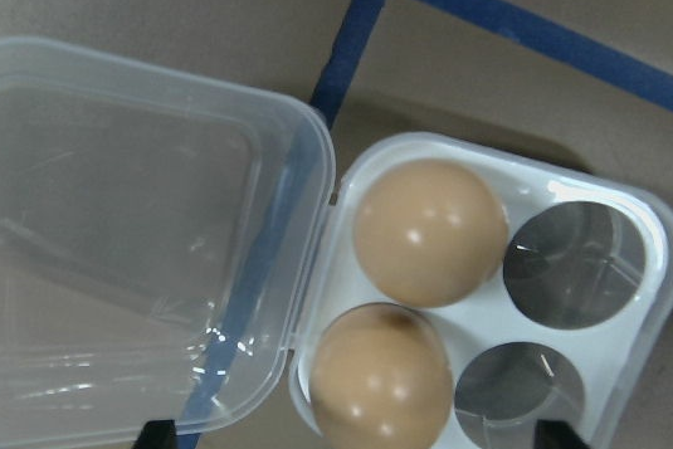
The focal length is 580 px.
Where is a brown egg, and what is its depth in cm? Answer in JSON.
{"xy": [381, 379], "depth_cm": 15.5}
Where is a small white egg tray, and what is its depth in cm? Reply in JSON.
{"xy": [608, 352], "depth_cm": 17.6}
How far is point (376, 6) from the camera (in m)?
0.185
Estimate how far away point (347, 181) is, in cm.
16.7
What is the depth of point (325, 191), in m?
0.174
